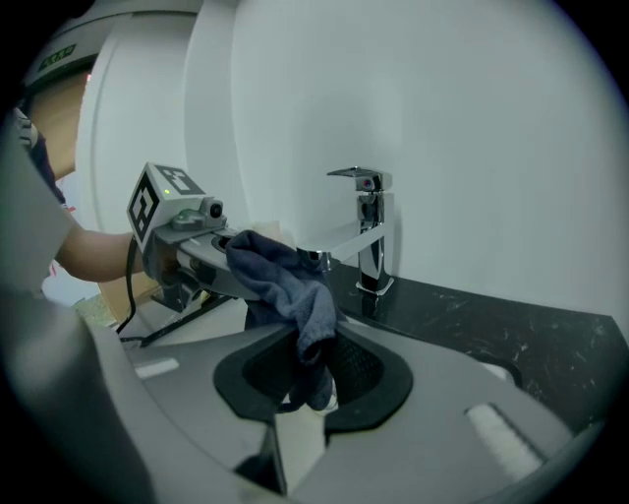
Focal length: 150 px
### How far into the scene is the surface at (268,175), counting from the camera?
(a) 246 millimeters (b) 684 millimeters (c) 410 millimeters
c

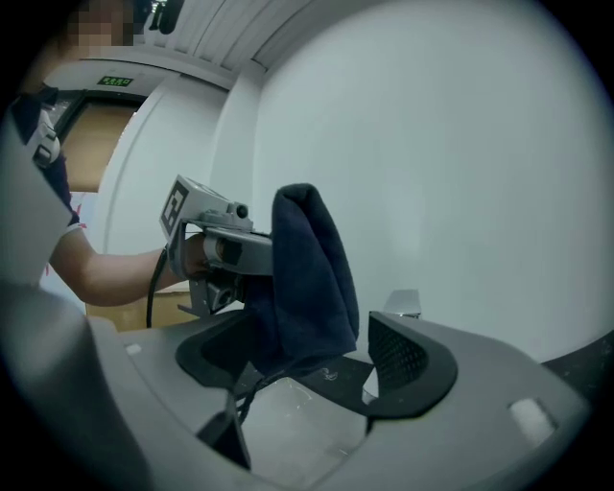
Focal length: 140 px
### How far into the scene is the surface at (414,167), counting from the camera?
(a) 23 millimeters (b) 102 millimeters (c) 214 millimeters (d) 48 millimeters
c

